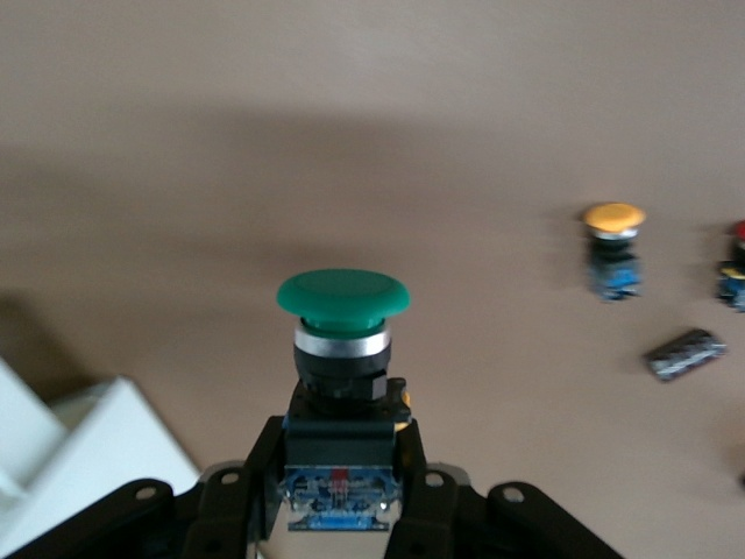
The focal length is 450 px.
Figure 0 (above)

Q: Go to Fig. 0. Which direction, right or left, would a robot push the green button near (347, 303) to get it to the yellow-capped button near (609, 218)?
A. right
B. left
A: A
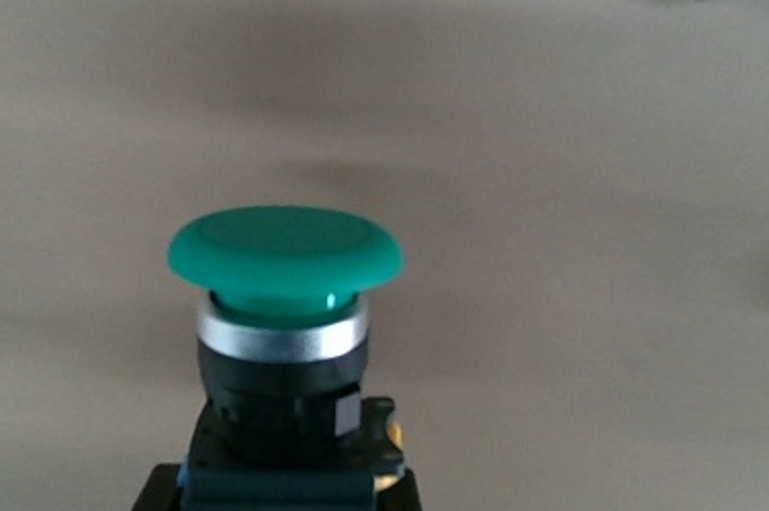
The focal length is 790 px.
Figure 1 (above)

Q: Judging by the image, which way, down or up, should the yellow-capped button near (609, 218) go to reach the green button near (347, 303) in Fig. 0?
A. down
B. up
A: A
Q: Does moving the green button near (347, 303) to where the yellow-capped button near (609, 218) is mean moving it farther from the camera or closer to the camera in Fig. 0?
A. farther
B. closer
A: A
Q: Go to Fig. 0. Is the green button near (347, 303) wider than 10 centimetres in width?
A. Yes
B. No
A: B
